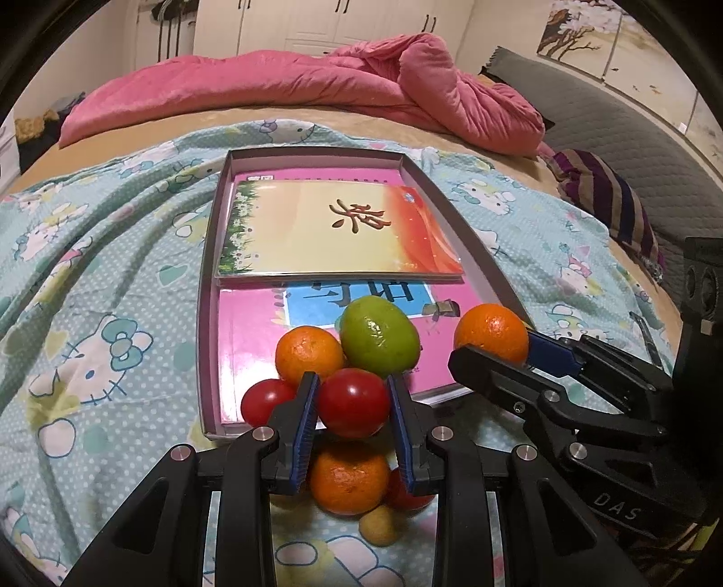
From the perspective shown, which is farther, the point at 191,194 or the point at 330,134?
the point at 330,134

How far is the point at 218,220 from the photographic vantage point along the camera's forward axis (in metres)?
0.21

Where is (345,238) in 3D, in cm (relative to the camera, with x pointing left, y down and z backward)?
(0.9, -5.9, -22.6)

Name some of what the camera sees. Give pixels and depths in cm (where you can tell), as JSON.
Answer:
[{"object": "blanket", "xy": [113, 253]}, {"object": "shallow box", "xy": [462, 231], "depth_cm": 25.3}, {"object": "pink book", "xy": [253, 342], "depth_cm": 16.6}, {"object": "red tomato", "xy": [353, 402], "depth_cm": 9.9}]

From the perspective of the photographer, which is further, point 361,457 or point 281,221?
point 281,221

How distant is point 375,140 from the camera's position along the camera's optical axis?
40.7 centimetres

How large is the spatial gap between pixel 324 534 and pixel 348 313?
0.407 feet

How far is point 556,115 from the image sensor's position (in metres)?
0.94

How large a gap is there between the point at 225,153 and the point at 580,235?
0.60 metres

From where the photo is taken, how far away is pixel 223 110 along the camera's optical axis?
45.3cm

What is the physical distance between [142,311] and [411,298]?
20.3cm

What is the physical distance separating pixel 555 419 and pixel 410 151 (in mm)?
446

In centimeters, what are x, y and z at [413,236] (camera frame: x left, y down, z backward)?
(-5.2, -6.7, -24.6)

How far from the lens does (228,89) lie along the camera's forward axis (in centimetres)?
42.9

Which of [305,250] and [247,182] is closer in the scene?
[305,250]

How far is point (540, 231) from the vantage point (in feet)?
1.14

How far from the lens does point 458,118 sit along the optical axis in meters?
0.53

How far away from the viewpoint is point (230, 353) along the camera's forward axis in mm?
158
